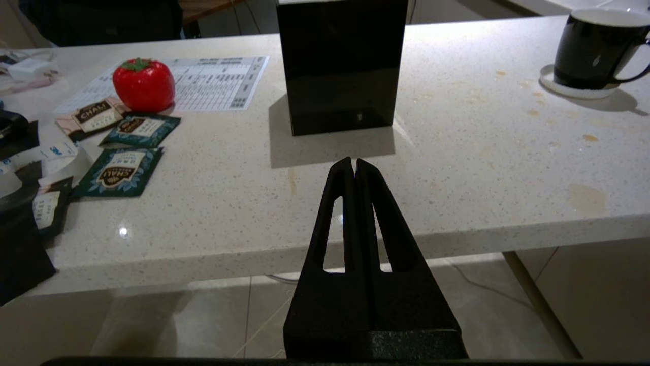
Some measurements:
Prompt: I want to know how far the cup at (594, 48) is from the camera. [inches] A rough figure will do.
Response: 17 inches.

Prompt: Camera-to-spot at (414, 128) range? [inches] A rough figure will do.
Response: Around 17 inches.

Prompt: Distance, the spot at (131, 175) to the cup at (594, 48)? [inches] A rough figure will do.
Response: Close to 23 inches.

Prompt: Say the depth of the spot at (278, 157). [inches] A rough figure will do.
Response: Around 15 inches.

Prompt: Give me the range from the camera to the spot at (332, 146). [inches] A rough figure will do.
Response: 15 inches or so.

Prompt: Estimate how far from the lens the spot at (262, 61) is. [inches] A rough figure will do.
Response: Approximately 24 inches.

Prompt: From the camera, how far is the spot at (296, 85)? [inches] A rough figure will do.
Response: It's 14 inches away.

Prompt: Range to the spot at (395, 168)? [inches] A rough figure will do.
Response: The camera is 14 inches from the spot at (395, 168).

